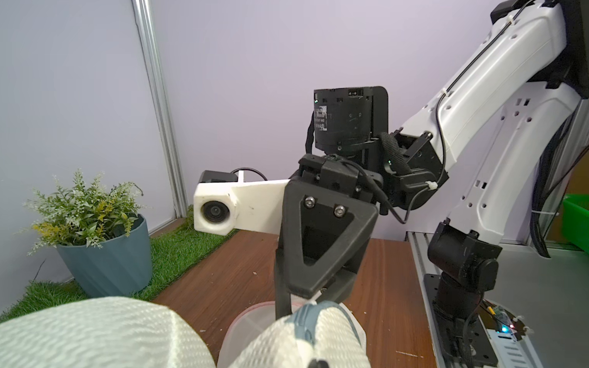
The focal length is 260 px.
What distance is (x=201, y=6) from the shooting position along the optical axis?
664mm

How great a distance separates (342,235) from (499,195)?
1.016ft

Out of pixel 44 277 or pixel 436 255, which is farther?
pixel 44 277

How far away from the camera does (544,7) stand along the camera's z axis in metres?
0.28

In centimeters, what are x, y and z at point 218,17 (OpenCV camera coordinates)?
(-17.4, -35.4, 66.0)

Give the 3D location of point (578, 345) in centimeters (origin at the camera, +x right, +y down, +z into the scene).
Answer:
(41.9, 21.9, 33.7)

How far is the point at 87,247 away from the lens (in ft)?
1.35

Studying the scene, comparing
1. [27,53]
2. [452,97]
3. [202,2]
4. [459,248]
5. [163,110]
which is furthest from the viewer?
[163,110]

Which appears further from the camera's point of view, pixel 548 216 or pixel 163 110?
pixel 163 110

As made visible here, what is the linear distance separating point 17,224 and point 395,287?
2.301ft

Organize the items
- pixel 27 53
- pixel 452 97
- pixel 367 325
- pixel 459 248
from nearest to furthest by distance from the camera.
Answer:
1. pixel 452 97
2. pixel 459 248
3. pixel 367 325
4. pixel 27 53

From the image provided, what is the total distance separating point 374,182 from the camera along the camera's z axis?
0.646 feet

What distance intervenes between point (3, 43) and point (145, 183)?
1.108 feet

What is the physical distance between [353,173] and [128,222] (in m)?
0.42

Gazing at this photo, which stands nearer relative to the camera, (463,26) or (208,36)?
(463,26)

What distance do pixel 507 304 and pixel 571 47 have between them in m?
0.37

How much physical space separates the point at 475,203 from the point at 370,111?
22.9cm

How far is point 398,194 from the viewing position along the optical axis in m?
0.26

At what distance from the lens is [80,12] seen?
22.80 inches

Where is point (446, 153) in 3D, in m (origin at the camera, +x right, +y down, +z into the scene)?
(0.159, -0.028, 0.270)

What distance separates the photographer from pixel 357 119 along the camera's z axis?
24.2 centimetres

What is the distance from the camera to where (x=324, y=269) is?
0.13m

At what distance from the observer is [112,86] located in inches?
25.24
